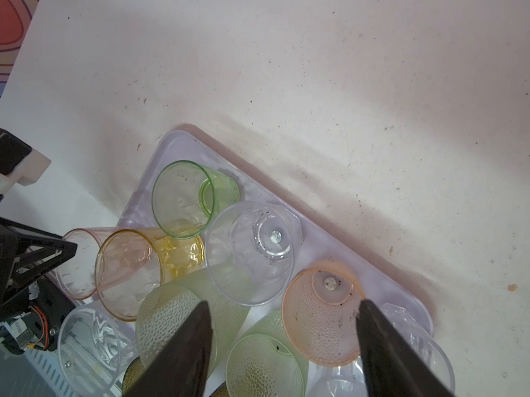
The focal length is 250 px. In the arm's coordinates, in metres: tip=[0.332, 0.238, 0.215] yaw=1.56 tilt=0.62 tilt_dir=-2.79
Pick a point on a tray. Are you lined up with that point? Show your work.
Tray: at (180, 146)
Spot straight below the gripper: (327, 240)
Error right in the picture ~ -0.199 m
Error up in the picture ~ 0.111 m
Picture right, in the arm's axes = (cos(yaw), sin(yaw)) = (cos(1.56), sin(1.56)) = (0.011, 1.000)
Picture up, in the arm's axes = (-sin(yaw), cos(yaw)) = (-1.000, 0.011)
Move = error right * picture right + error up * picture up = -0.199 * (0.011, 1.000) + 0.111 * (-1.000, 0.011) = (-0.113, -0.198) m
Goal = tip + move = (0.332, 0.238) + (-0.113, -0.198) = (0.219, 0.040) m
Distance to move = sqrt((-0.113)**2 + (-0.198)**2) = 0.228 m
Lined up (within 0.02 m)? 0.228 >= 0.02, so no
